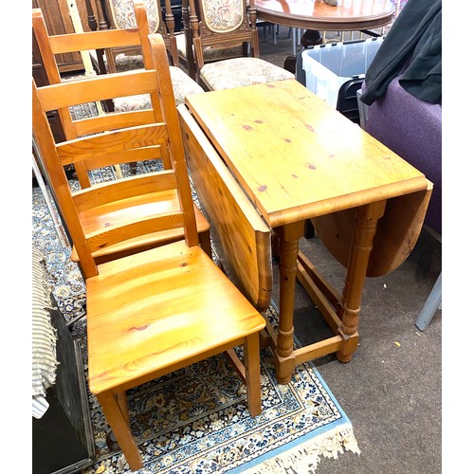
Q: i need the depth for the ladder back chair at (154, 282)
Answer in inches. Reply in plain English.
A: Along the camera's viewing axis, the ladder back chair at (154, 282) is 64.0 in out.
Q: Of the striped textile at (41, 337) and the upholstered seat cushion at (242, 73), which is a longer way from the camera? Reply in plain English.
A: Between the striped textile at (41, 337) and the upholstered seat cushion at (242, 73), the more distant from the lens is the upholstered seat cushion.
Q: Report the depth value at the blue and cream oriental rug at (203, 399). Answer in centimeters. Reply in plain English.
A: Seen from the camera, the blue and cream oriental rug at (203, 399) lies at a depth of 179.2 cm.
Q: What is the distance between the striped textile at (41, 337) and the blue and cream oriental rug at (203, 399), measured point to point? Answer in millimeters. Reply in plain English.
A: The Euclidean distance from the striped textile at (41, 337) to the blue and cream oriental rug at (203, 399) measures 556 mm.
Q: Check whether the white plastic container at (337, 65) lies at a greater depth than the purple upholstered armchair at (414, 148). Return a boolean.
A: true
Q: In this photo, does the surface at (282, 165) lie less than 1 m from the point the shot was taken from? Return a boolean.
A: false
